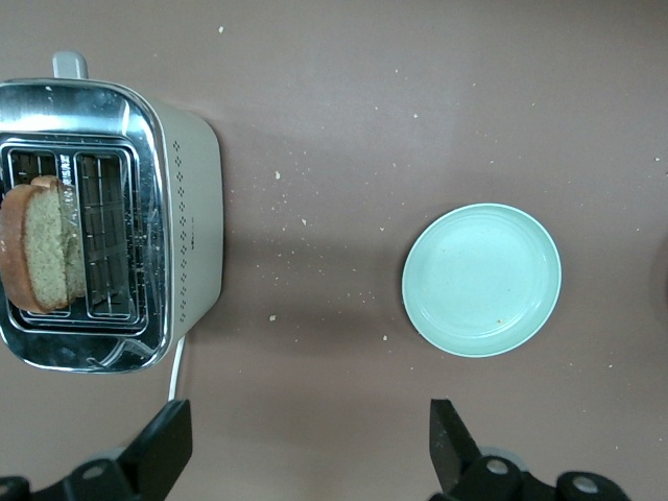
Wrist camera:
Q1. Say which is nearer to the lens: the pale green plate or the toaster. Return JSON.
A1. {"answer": "toaster"}

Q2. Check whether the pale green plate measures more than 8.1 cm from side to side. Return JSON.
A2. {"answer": true}

